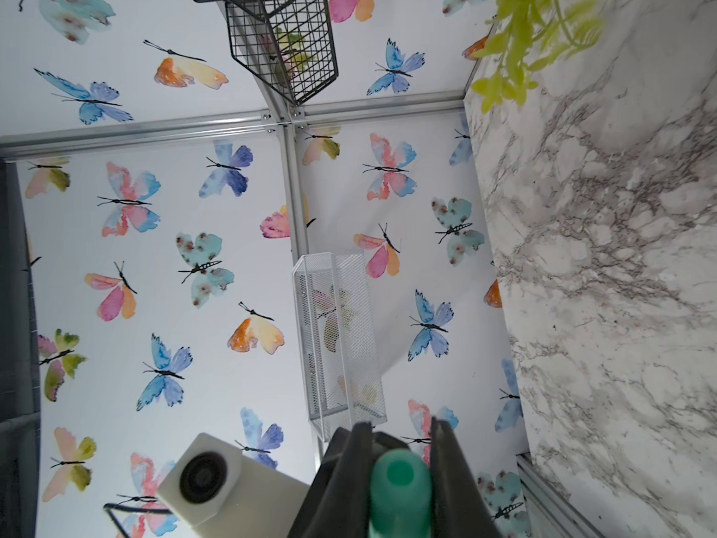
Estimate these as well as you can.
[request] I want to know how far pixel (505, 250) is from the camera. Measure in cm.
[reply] 53.8 centimetres.
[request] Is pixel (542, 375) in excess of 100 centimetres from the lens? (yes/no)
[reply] No.
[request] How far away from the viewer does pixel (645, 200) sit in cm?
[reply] The camera is 25.4 centimetres from pixel (645, 200).
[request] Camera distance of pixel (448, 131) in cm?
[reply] 68.9 centimetres from the camera.
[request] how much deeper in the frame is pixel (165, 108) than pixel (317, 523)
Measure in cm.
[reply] 57.2 centimetres farther.
